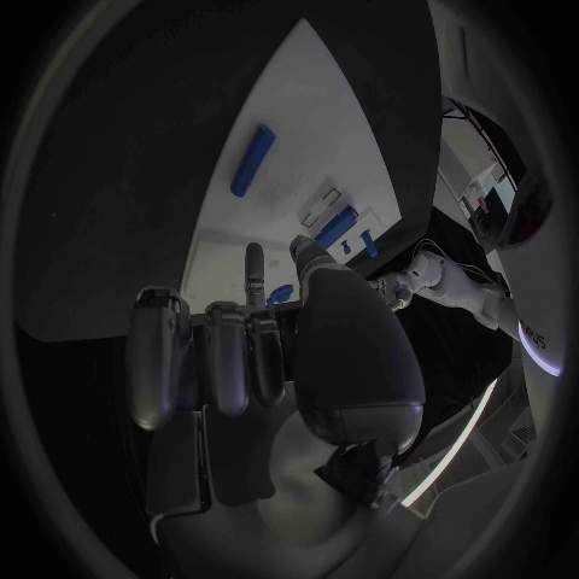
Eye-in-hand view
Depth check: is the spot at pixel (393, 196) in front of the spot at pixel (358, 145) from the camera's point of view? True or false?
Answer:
false
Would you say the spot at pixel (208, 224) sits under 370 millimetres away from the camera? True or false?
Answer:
true
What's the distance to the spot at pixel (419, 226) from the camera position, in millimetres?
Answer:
around 423 millimetres
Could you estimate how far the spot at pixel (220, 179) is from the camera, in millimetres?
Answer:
around 118 millimetres
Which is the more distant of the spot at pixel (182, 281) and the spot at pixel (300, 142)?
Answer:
the spot at pixel (182, 281)
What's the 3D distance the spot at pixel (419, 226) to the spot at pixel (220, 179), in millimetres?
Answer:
around 603 millimetres
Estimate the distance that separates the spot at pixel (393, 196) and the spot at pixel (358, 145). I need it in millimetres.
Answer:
around 152 millimetres
